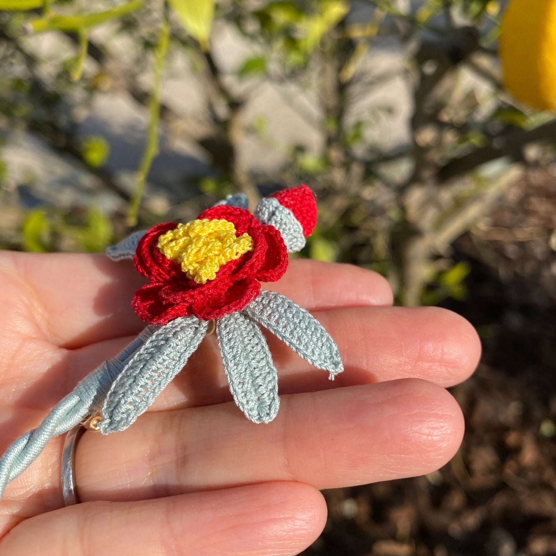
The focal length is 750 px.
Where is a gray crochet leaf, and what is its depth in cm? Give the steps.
Location: (151, 371)
Edges: (101, 431), (196, 317)
Size in pixels = √((196 − 101)² + (431 − 317)²) = 148 px
Real size ≈ 2.8 cm
Distance from the camera = focal length × real size / size in pixels = 750 × 2.8 / 148 = 14.2 cm
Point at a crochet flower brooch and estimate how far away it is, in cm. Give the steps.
Location: (219, 296)
Edges: (106, 432), (306, 187)
Size in pixels = √((306 − 106)² + (432 − 187)²) = 316 px
Real size ≈ 6.3 cm
Distance from the camera = focal length × real size / size in pixels = 750 × 6.3 / 316 = 15.0 cm
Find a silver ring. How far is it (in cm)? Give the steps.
Location: (70, 465)
Edges: (67, 505), (74, 426)
Size in pixels = √((74 − 67)² + (505 − 426)²) = 79 px
Real size ≈ 1.6 cm
Distance from the camera = focal length × real size / size in pixels = 750 × 1.6 / 79 = 15.2 cm
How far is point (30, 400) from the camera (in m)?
0.16
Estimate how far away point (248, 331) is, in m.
0.15
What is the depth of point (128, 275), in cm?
17.7
